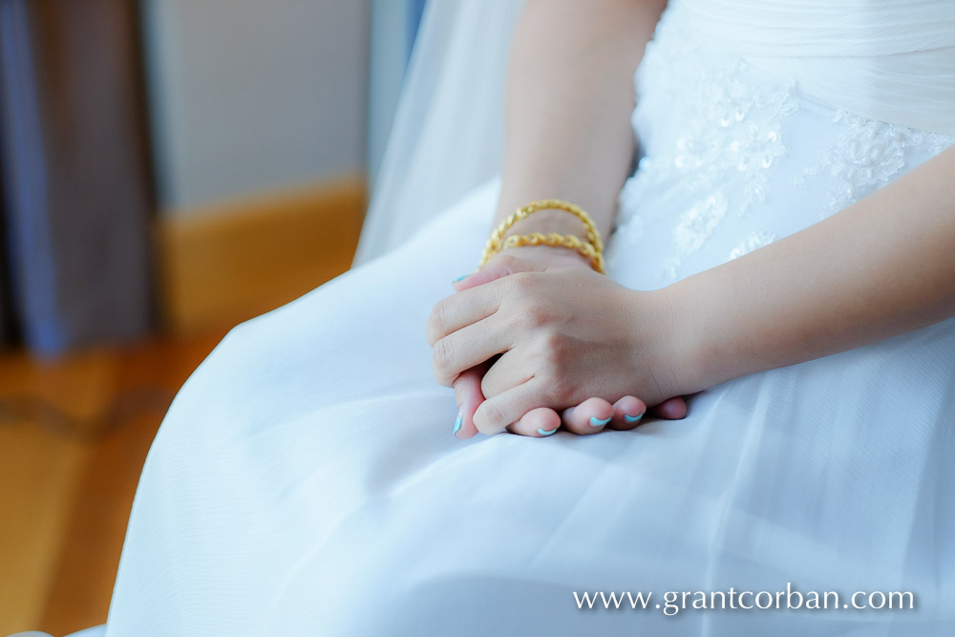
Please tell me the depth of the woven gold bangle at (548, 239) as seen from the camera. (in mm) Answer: 753 mm
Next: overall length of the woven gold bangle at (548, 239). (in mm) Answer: 62 mm
